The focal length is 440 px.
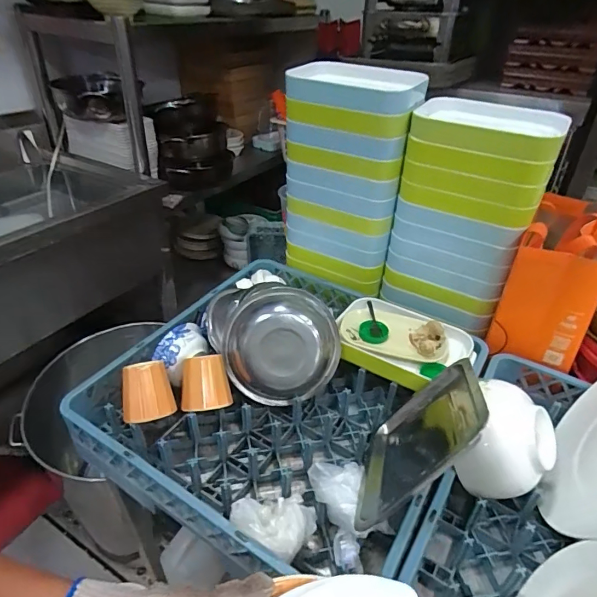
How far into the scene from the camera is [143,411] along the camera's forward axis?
0.63 metres

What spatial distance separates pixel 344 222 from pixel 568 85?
3.324ft

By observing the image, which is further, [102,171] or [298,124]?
[102,171]

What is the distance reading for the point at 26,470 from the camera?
1404 mm

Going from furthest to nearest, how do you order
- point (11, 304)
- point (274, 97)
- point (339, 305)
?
point (274, 97), point (11, 304), point (339, 305)

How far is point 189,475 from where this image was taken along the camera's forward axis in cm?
64.1

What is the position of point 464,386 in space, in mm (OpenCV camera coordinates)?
(230, 123, 604)

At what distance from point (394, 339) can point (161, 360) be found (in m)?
0.39

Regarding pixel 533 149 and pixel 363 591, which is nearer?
pixel 363 591

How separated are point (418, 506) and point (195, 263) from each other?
71.95 inches

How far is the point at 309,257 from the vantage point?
903 mm

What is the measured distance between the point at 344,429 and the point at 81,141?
1478 mm

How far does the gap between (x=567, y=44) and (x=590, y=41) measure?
59 mm

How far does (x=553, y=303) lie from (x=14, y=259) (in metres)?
1.12

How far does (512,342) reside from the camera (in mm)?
746

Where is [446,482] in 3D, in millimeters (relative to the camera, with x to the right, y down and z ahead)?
(178, 222, 524)

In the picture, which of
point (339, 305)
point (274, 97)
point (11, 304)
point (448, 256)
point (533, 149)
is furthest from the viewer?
point (274, 97)

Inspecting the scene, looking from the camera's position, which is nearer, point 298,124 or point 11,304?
point 298,124

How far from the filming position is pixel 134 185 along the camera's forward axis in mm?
1343

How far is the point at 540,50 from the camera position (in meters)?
1.32

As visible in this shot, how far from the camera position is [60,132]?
1592mm

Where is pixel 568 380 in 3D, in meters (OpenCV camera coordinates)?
(0.423, 0.129, 0.684)

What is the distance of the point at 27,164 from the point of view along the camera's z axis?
148.0 centimetres
